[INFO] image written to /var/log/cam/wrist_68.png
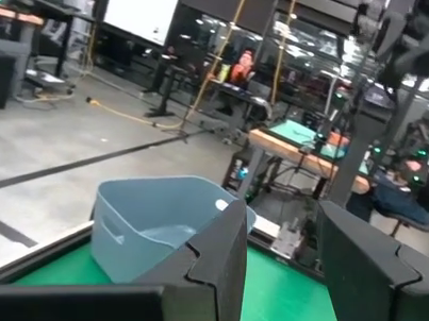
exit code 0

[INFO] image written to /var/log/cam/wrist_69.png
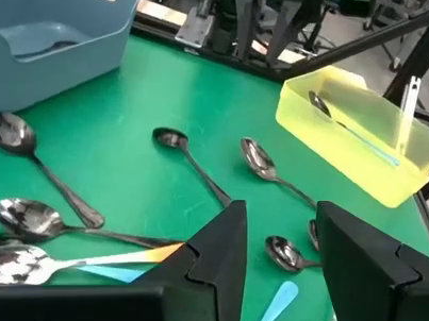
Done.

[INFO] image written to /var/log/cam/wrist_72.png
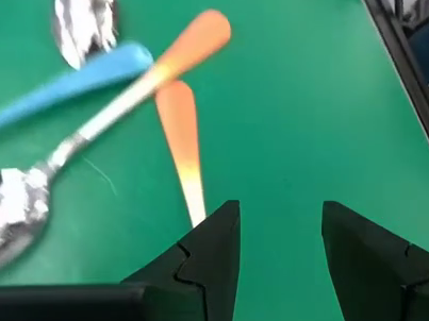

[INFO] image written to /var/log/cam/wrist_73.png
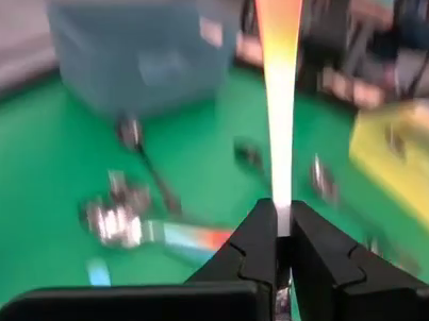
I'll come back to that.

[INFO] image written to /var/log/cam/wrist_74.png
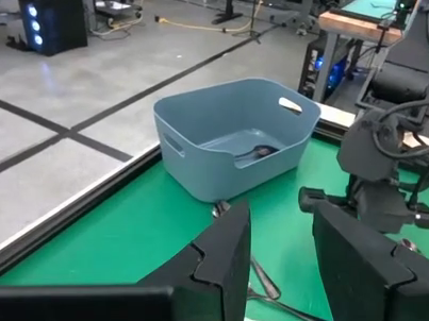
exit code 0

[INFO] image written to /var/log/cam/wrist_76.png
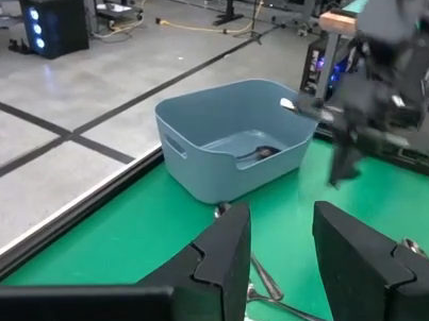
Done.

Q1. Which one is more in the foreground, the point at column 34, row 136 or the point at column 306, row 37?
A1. The point at column 34, row 136

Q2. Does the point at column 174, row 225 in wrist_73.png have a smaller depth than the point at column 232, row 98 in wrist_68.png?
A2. Yes

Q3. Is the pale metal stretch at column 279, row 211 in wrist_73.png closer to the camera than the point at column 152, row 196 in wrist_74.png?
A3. Yes

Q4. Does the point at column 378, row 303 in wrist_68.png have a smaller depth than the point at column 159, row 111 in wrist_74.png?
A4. Yes

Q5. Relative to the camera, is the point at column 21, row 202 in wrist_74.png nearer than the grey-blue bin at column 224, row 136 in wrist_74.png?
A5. No

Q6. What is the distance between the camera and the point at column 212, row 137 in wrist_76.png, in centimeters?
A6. 68 centimetres

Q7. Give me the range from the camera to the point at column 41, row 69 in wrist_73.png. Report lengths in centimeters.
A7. 55 centimetres

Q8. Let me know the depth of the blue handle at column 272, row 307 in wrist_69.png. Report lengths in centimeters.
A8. 32 centimetres

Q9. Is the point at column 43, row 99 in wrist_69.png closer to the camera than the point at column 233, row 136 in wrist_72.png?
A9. No

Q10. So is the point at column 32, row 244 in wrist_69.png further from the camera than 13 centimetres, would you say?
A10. Yes

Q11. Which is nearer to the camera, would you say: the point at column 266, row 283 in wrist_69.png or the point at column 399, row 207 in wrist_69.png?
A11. The point at column 266, row 283 in wrist_69.png

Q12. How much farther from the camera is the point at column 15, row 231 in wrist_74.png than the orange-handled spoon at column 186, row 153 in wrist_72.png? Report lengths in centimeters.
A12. 135 centimetres

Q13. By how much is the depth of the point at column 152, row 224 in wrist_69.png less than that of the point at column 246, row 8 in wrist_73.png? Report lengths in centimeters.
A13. 219 centimetres

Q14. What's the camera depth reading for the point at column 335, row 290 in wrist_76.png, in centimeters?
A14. 8 centimetres

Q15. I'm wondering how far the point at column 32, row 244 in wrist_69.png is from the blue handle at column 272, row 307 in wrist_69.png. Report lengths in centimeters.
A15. 22 centimetres

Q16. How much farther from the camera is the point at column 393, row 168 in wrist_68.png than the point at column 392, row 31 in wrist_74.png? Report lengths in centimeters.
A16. 82 centimetres

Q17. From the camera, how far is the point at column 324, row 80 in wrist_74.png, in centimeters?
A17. 197 centimetres

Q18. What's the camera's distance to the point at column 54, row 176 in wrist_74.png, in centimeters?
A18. 183 centimetres

